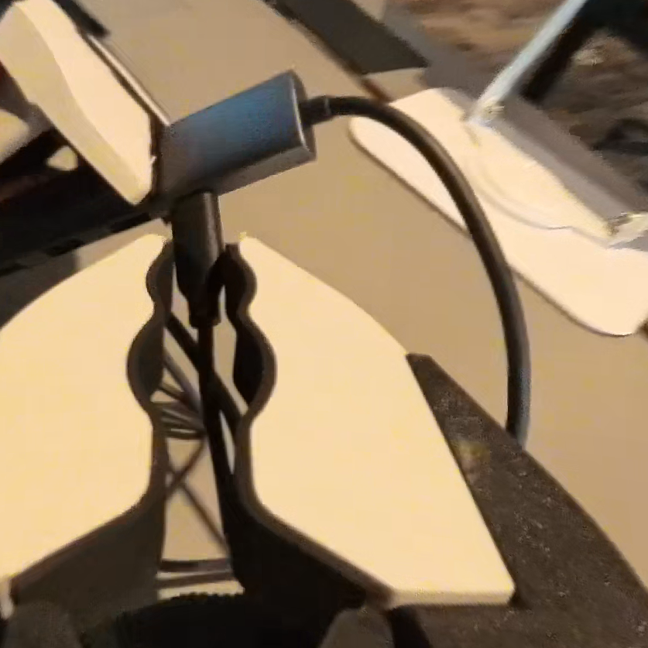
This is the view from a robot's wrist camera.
Order point [281, 366] and point [173, 147] by distance to the camera: which is closest?
A. point [173, 147]
B. point [281, 366]
Answer: B
Which has the lower depth value, point [431, 4] or the black usb plug at [198, 232]?
A. point [431, 4]
B. the black usb plug at [198, 232]
Answer: B
What's the distance to point [120, 571] from the camera position?
A. 43 mm
B. 26 mm
C. 70 mm
D. 115 mm
Answer: C
Which of the hub at [238, 139] and point [410, 4] is at the front, depth-wise?
A. the hub at [238, 139]
B. point [410, 4]
Answer: A
Tell me the distance between the black usb plug at [198, 232] and the hub at [238, 139].
A. 23 mm
B. 6 mm
C. 44 mm
D. 12 mm
Answer: A
How far off is point [431, 4] from point [120, 571]?
A. 3439 mm
B. 5531 mm
C. 2138 mm
D. 8898 mm
Answer: A
What's the depth to point [497, 605]?
A. 285 mm
B. 142 mm
C. 71 mm
Answer: C
What's the depth to point [560, 515]?
A. 81 mm
B. 136 mm
Answer: A
